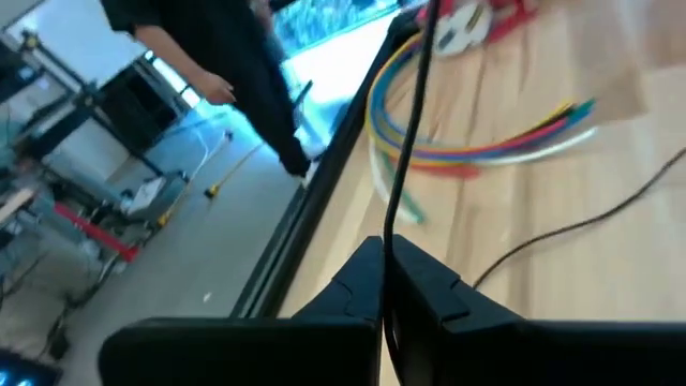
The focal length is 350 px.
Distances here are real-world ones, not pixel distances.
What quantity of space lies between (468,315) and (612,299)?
18.0cm

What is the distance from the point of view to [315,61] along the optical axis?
3405mm

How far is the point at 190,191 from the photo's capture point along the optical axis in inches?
114.51

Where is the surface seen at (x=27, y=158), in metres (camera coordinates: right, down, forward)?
(-2.185, -0.262, 2.353)

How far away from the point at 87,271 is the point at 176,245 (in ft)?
3.090

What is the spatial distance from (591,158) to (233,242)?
78.46 inches

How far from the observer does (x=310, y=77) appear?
3.274 metres

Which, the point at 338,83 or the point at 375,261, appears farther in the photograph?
the point at 338,83

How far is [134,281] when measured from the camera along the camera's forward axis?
2.340 m

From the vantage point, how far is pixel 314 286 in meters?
0.302

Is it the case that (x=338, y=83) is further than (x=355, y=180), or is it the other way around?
(x=338, y=83)

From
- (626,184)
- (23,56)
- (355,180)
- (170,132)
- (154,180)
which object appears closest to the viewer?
(626,184)

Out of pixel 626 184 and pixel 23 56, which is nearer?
pixel 626 184

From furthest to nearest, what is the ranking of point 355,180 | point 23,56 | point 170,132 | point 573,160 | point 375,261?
point 170,132 > point 23,56 > point 355,180 > point 573,160 > point 375,261

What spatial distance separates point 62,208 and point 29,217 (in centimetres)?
22.6

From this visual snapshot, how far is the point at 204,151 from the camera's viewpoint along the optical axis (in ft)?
11.117

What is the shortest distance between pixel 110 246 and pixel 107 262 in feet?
0.564

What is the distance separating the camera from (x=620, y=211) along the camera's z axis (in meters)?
0.214

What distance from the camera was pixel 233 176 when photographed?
2.686 m

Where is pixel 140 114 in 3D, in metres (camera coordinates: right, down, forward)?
(-2.238, -0.896, 3.754)

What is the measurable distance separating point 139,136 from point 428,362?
14.323 ft

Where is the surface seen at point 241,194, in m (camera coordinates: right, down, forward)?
(-0.721, -0.012, 2.396)

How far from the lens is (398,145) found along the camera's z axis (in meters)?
0.363
